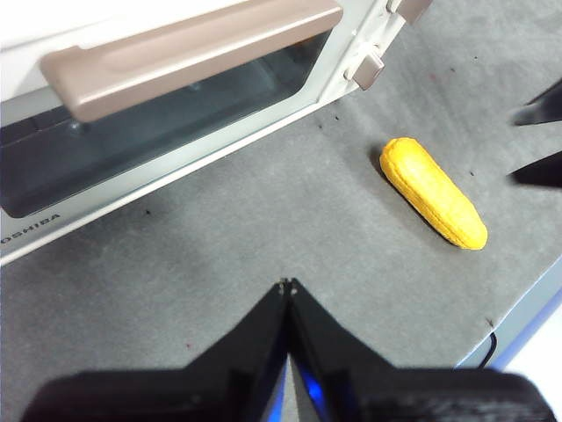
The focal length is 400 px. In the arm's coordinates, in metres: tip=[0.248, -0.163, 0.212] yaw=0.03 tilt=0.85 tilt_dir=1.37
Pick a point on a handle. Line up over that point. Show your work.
Handle: pixel (108, 78)
Spot straight below the gripper: (221, 367)
Error right in the picture: about -0.068 m
Error up in the picture: about 0.081 m
Picture right, in the arm's axes = (cos(yaw), sin(yaw)) = (cos(0.03), sin(0.03)) = (1.000, 0.030)
Picture up, in the arm's axes = (-sin(yaw), cos(yaw)) = (-0.030, 1.000)
Move = error right * picture right + error up * picture up = -0.068 * (1.000, 0.030) + 0.081 * (-0.030, 1.000) = (-0.070, 0.079) m
Target = tip + move = (0.248, -0.163) + (-0.070, 0.079) = (0.178, -0.084) m
Length of the move = sqrt((-0.070)^2 + 0.079^2) = 0.106 m
Lined up already (within 0.02 m)? 0.106 >= 0.02, so no
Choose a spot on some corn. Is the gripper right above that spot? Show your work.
Corn: pixel (408, 166)
Spot straight below the gripper: (221, 367)
Error right in the picture: about 0.163 m
Error up in the picture: about 0.181 m
Picture right, in the arm's axes = (cos(yaw), sin(yaw)) = (cos(0.03), sin(0.03)) = (1.000, 0.030)
Picture up, in the arm's axes = (-sin(yaw), cos(yaw)) = (-0.030, 1.000)
Move = error right * picture right + error up * picture up = 0.163 * (1.000, 0.030) + 0.181 * (-0.030, 1.000) = (0.158, 0.186) m
Target = tip + move = (0.248, -0.163) + (0.158, 0.186) = (0.406, 0.023) m
Length of the move = sqrt(0.158^2 + 0.186^2) = 0.244 m
Lined up (within 0.02 m)? 0.244 >= 0.02, so no
